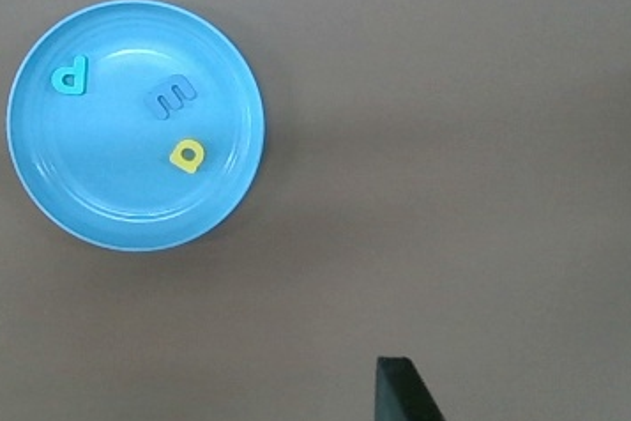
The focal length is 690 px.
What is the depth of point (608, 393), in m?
0.597
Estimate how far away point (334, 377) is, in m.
0.591
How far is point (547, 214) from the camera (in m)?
0.569
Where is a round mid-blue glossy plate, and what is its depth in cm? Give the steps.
Pixel: (133, 115)
Edge pixels: (7, 125), (262, 125)
Size in pixels = 262 - 7 = 255 px
True size ≈ 19.6 cm
Depth = focal length × true size / size in pixels = 690 × 19.6 / 255 = 53.0 cm
